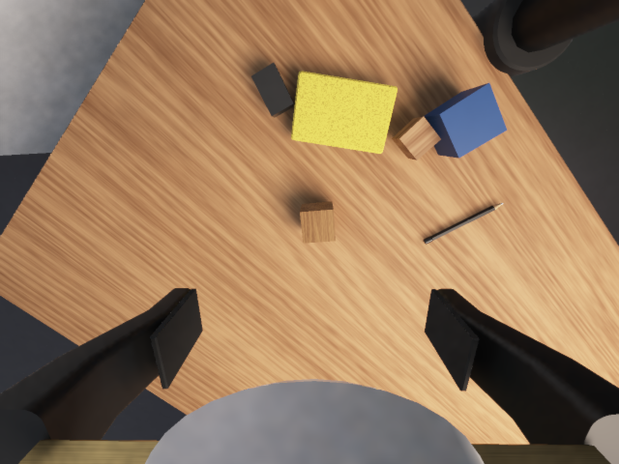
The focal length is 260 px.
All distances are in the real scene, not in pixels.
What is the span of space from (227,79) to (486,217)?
0.39m

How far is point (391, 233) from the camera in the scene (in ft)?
1.24

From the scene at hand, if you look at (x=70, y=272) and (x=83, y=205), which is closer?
(x=83, y=205)

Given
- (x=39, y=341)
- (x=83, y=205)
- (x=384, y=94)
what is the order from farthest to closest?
(x=39, y=341), (x=83, y=205), (x=384, y=94)

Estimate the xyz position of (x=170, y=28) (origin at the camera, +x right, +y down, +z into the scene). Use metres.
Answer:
(-0.162, -0.237, 0.299)

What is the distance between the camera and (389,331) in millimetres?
438

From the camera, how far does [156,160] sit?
352 mm

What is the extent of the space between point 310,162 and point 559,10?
0.869 ft

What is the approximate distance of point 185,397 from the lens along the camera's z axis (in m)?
0.51

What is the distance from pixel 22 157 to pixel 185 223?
1241 mm

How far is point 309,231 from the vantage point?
1.096 feet

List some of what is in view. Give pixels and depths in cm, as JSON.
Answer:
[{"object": "sponge", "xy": [342, 112], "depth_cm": 29.9}, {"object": "pencil", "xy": [461, 223], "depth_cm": 36.0}, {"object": "block", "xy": [317, 222], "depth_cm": 33.0}]

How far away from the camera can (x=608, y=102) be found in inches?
36.24

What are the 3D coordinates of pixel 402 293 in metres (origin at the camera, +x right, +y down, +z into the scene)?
(0.150, 0.099, 0.411)

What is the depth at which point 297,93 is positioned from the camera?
0.965 feet

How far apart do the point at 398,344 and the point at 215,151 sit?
429mm

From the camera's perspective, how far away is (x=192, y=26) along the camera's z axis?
0.975ft

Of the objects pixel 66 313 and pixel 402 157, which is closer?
pixel 402 157
